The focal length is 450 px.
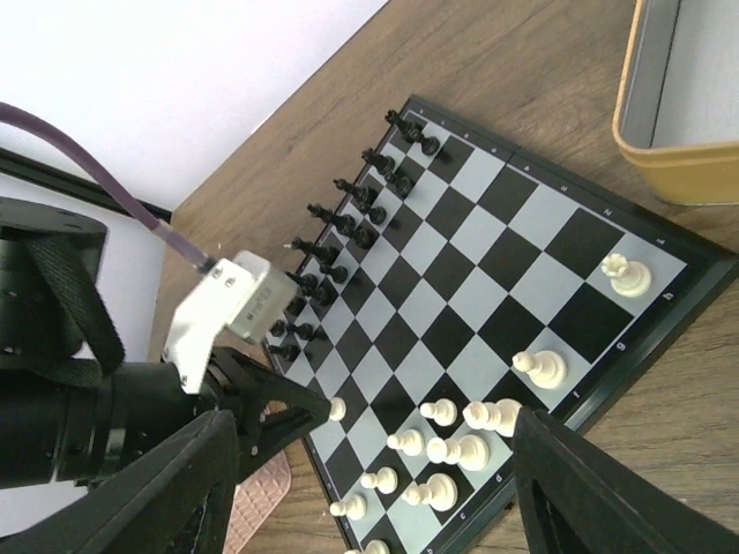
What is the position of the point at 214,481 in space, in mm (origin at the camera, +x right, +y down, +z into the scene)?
(-29, 39, 85)

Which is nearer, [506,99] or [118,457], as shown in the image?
[118,457]

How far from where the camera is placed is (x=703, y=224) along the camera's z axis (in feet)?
0.727

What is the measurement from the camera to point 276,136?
61.0 centimetres

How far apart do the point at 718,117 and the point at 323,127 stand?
0.387 metres

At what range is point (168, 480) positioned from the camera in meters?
0.068

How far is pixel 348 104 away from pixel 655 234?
0.366 m

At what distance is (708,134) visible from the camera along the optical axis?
0.228 metres

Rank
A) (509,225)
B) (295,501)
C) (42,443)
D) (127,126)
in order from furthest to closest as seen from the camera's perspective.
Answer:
(127,126) → (295,501) → (509,225) → (42,443)

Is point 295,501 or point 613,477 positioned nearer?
point 613,477

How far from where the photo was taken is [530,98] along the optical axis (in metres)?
0.320

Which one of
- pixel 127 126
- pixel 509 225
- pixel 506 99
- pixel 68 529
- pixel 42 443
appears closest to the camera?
pixel 68 529

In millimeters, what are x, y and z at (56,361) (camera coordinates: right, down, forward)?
(-132, 36, 188)

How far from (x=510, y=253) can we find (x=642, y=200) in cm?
7.6

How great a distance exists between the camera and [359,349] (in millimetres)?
350

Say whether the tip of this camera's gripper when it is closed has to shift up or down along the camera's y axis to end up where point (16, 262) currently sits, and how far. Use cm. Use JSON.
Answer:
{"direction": "up", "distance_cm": 4.0}

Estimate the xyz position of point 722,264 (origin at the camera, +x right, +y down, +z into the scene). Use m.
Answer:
(0.158, -0.005, 0.198)

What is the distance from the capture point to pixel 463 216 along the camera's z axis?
0.313 meters

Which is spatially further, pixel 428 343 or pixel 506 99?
pixel 506 99

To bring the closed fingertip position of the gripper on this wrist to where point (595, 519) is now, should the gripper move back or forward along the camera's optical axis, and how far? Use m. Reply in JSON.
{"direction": "back", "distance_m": 0.030}

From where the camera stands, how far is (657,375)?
0.715 ft

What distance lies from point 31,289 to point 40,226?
0.024m

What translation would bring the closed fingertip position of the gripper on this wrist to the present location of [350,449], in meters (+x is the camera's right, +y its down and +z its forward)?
(-0.014, 0.092, 0.232)

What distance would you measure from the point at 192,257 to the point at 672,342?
25.5 centimetres

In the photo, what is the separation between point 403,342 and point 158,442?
0.166m

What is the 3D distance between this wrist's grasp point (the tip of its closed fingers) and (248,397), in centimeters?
15.5

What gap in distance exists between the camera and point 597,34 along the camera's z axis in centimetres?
29.6
